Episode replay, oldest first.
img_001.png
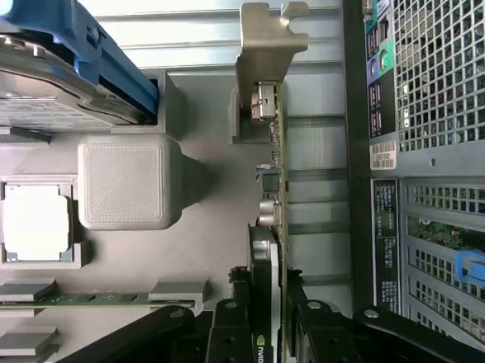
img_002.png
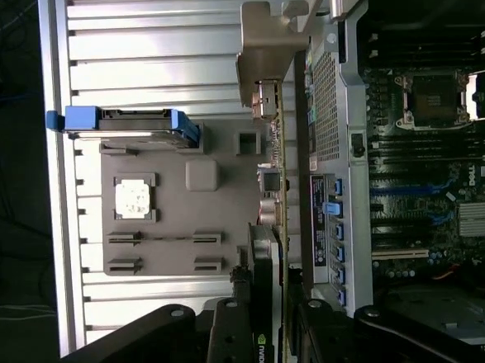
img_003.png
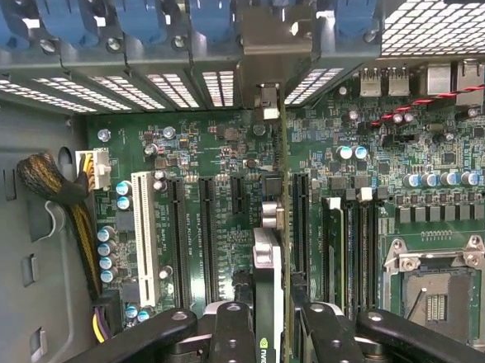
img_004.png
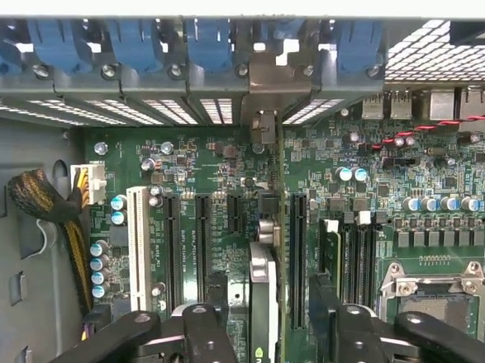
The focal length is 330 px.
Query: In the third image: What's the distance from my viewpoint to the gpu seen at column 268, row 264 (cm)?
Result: Close to 13.4 cm.
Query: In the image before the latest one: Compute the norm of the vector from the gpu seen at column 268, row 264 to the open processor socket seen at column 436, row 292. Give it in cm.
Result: 16.0 cm
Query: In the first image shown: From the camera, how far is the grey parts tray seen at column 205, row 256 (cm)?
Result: About 23.8 cm.
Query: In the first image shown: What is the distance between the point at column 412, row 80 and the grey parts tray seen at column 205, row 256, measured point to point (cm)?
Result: Just about 17.3 cm.
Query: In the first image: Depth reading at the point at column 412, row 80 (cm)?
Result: 16.6 cm or so.
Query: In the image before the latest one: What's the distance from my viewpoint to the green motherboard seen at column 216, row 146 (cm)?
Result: About 21.4 cm.
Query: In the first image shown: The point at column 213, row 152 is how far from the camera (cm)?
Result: Its depth is about 23.8 cm.
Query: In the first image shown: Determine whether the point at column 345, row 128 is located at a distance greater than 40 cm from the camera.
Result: no
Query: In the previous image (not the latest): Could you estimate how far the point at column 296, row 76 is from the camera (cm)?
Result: The camera is 13.0 cm from the point at column 296, row 76.
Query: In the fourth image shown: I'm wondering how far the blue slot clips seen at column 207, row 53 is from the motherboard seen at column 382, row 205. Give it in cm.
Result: About 17.1 cm apart.
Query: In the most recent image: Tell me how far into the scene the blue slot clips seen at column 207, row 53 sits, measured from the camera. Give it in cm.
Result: It's 8.9 cm away.
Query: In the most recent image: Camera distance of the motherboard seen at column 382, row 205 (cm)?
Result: That's 21.5 cm.
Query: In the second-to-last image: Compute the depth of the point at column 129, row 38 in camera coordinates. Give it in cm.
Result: Around 10.2 cm.
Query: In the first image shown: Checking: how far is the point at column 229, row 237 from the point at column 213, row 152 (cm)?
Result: About 6.4 cm, straight-line.
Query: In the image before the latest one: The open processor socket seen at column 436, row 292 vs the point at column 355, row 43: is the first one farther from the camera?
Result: yes
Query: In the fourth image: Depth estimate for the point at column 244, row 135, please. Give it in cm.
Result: It's roughly 21.0 cm from the lens.
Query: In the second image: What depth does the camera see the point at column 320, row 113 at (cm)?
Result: 36.0 cm or so.
